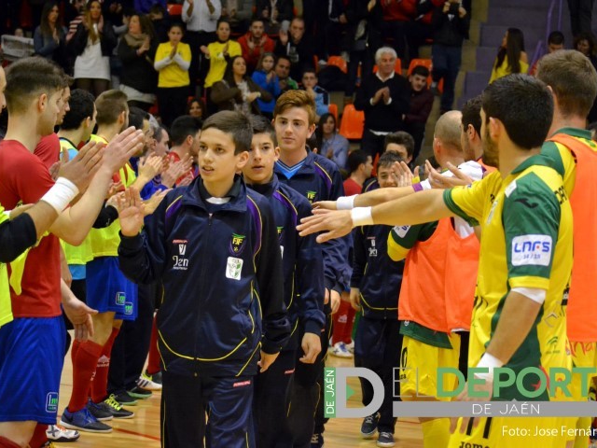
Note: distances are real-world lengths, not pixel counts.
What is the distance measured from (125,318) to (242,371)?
300 centimetres

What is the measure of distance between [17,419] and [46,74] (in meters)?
1.87

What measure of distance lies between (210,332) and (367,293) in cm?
305

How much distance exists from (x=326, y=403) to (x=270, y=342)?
1.56 metres

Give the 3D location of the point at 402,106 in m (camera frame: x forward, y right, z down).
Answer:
(13.70, 1.60, -1.80)

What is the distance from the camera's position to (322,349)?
19.3 ft

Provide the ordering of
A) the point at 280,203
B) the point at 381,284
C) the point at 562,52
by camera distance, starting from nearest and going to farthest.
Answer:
the point at 562,52
the point at 280,203
the point at 381,284

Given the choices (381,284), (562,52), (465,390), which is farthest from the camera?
(381,284)

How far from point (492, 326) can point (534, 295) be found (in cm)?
28

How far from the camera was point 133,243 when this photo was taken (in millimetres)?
4359

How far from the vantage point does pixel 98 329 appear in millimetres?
7098

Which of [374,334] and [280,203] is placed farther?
[374,334]

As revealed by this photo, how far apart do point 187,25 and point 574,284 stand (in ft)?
40.3

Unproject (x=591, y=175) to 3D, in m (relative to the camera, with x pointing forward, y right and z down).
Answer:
(4.14, 1.36, -0.22)

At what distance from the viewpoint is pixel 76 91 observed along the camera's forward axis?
266 inches

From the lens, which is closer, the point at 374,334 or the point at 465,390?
the point at 465,390

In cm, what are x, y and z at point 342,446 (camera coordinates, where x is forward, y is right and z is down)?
(702, 35, 176)

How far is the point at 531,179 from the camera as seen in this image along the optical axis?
3.43 m

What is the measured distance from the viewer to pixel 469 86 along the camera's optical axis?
16.0 m

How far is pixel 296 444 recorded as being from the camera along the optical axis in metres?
5.52

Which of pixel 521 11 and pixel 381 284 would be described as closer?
pixel 381 284

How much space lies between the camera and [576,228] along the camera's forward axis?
13.8 ft

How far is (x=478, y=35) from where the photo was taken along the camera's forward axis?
16641 mm
